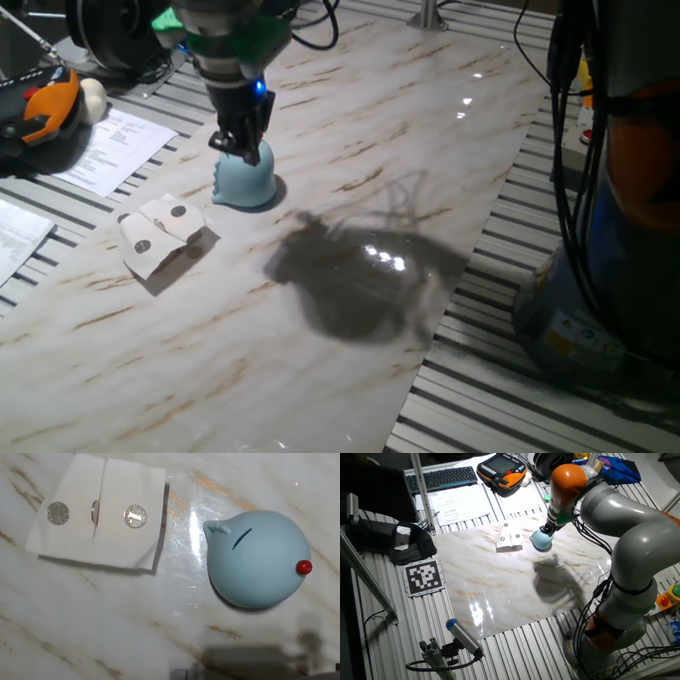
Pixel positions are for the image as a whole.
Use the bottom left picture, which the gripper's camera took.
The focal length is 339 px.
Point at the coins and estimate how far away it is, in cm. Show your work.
Location: (135, 516)
Opposite edges: (123, 516), (146, 516)
Size in pixels = 146 − 123 = 23 px
True size ≈ 2.5 cm
Depth = focal length × true size / size in pixels = 339 × 2.5 / 23 = 36.8 cm
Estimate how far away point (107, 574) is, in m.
0.426
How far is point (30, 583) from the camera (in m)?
0.427
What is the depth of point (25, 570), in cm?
42.7
